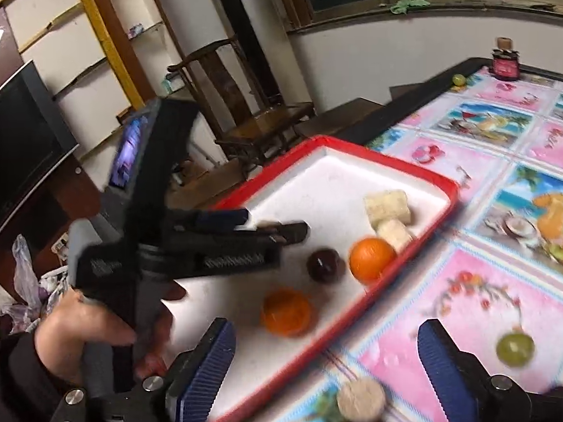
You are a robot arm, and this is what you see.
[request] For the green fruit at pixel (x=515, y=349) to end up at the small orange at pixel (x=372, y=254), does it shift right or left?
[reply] left
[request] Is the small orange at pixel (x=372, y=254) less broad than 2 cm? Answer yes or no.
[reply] No.
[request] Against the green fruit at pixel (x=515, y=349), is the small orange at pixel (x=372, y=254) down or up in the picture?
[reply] up
